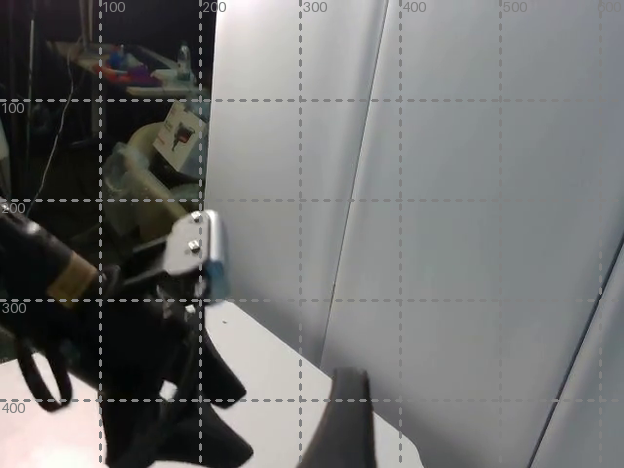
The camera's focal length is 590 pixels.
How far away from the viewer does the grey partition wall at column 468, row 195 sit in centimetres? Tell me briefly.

Looks like 79.3 centimeters.

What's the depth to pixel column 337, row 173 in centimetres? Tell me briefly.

Maybe 96.6 centimeters.

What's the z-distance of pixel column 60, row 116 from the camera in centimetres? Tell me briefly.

Depth: 335.2 centimeters.

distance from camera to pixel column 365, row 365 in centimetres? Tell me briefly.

Maybe 100.5 centimeters.

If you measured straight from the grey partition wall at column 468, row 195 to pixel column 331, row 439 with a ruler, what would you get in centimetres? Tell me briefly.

It comes to 74.1 centimeters.

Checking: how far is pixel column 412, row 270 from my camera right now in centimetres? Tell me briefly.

Roughly 89.0 centimeters from the viewpoint.

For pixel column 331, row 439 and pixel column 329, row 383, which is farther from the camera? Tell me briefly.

Pixel column 329, row 383.

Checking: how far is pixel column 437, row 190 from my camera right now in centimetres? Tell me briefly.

Roughly 82.8 centimeters from the viewpoint.

